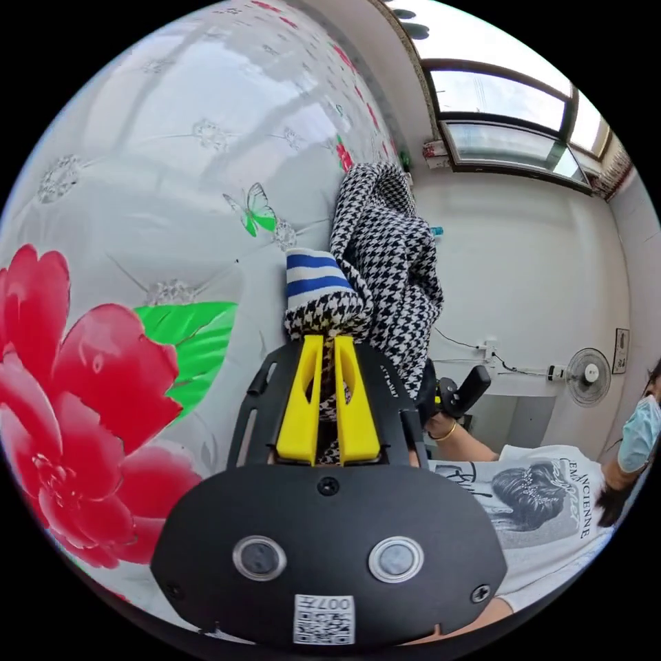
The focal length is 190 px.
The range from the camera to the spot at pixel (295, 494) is 4 cm.
